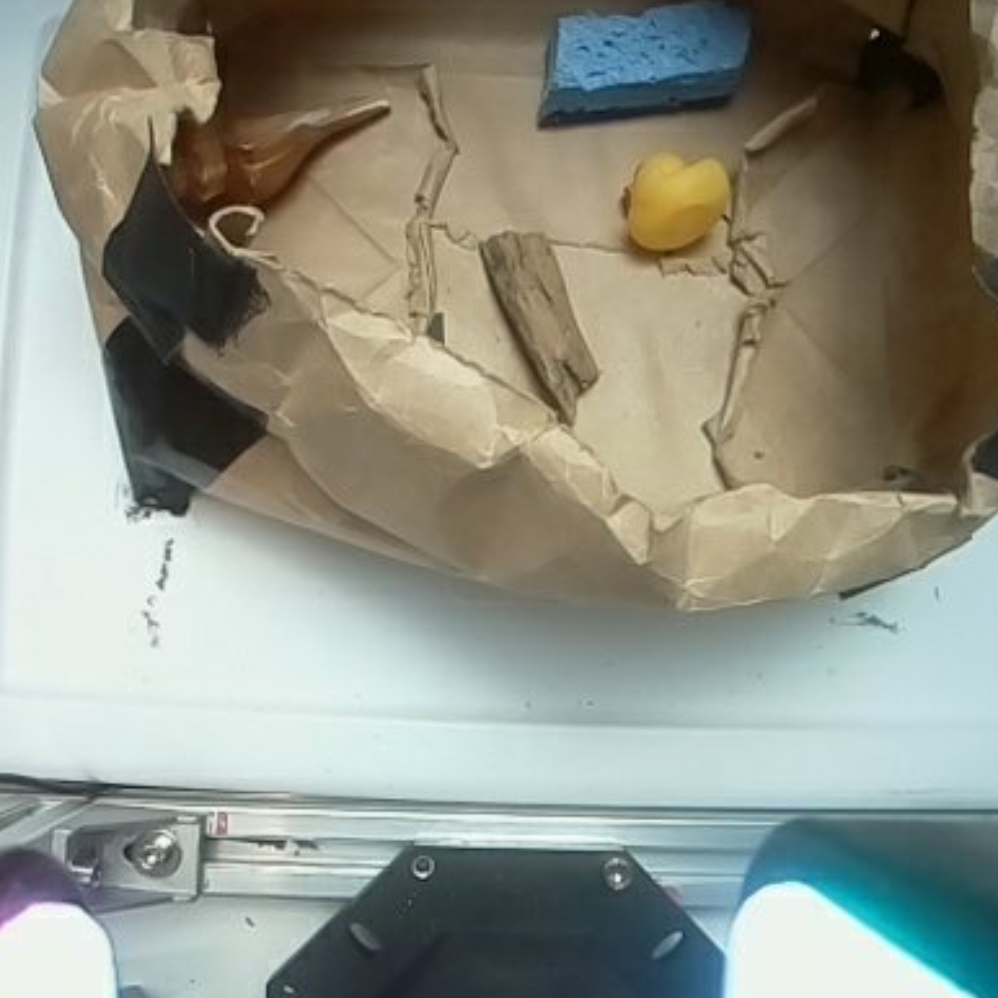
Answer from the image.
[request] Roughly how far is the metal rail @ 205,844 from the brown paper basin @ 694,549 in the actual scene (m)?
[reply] about 0.189 metres
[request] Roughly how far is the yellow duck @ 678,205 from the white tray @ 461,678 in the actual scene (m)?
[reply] about 0.166 metres
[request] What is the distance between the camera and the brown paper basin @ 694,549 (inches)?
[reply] about 6.6 inches
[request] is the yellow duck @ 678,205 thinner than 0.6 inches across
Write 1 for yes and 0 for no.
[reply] 0
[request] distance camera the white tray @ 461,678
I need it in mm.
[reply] about 279 millimetres
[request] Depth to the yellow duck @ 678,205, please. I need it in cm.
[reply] about 26.4 centimetres
